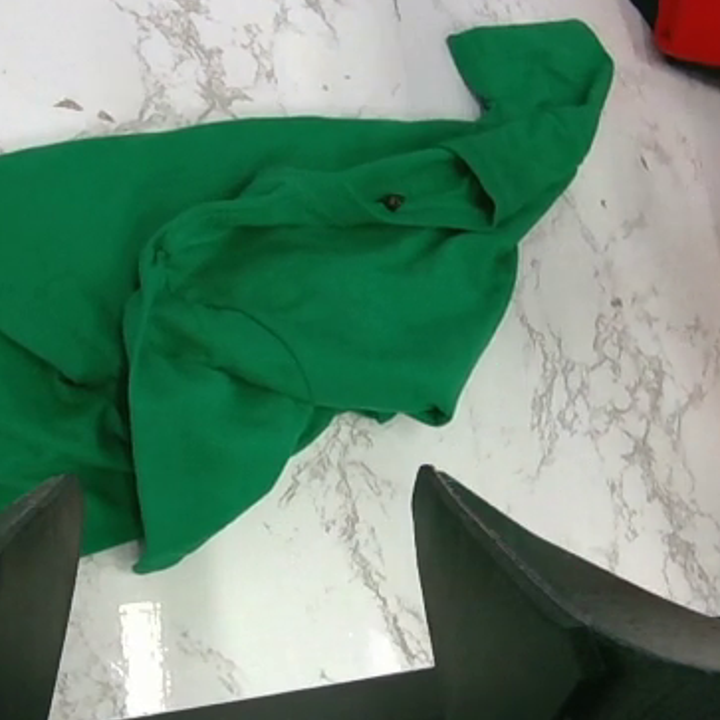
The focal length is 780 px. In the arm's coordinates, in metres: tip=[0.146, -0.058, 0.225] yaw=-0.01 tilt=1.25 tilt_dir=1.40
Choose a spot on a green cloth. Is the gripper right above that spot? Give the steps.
Green cloth: at (143, 314)
Going straight down, the gripper lands at: (27, 591)
Offset right in the image: about 0.032 m
Offset up in the image: about 0.119 m
Image right, in the arm's axes = (cos(yaw), sin(yaw)) = (cos(-0.01), sin(-0.01)) = (1.000, -0.010)
Image up, in the arm's axes = (-sin(yaw), cos(yaw)) = (0.010, 1.000)
Move = offset right * image right + offset up * image up = 0.032 * (1.000, -0.010) + 0.119 * (0.010, 1.000) = (0.033, 0.119) m
New position = tip + move = (0.146, -0.058) + (0.033, 0.119) = (0.179, 0.061) m
Length of the move = sqrt(0.033^2 + 0.119^2) = 0.123 m
Lined up (within 0.02 m)? 0.123 >= 0.02, so no
